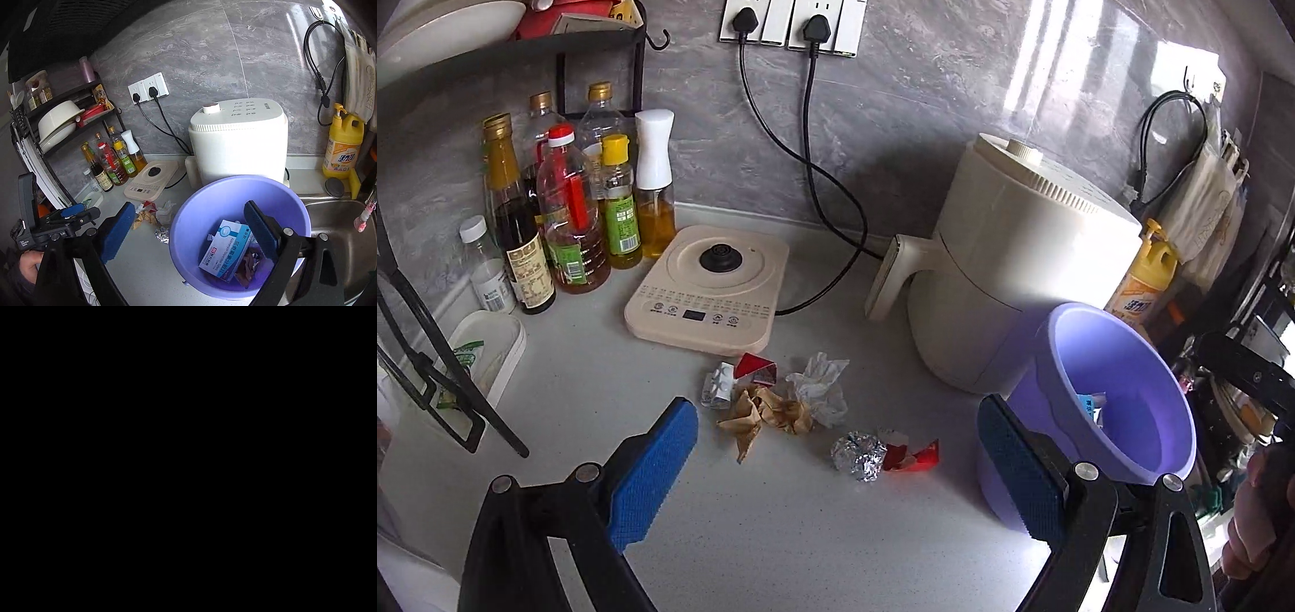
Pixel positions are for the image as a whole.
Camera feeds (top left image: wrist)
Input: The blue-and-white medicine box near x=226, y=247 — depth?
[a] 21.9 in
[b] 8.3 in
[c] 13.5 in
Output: [b]
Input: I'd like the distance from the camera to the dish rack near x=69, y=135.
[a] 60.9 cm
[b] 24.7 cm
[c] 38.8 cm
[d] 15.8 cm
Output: [c]
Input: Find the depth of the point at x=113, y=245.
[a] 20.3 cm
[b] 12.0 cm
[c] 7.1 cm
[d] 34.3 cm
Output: [c]
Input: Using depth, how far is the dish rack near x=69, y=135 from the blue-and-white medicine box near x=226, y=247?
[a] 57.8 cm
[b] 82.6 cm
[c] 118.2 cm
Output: [a]
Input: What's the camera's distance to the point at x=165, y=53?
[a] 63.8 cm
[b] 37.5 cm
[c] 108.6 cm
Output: [b]
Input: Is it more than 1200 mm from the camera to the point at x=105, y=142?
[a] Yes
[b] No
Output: [b]
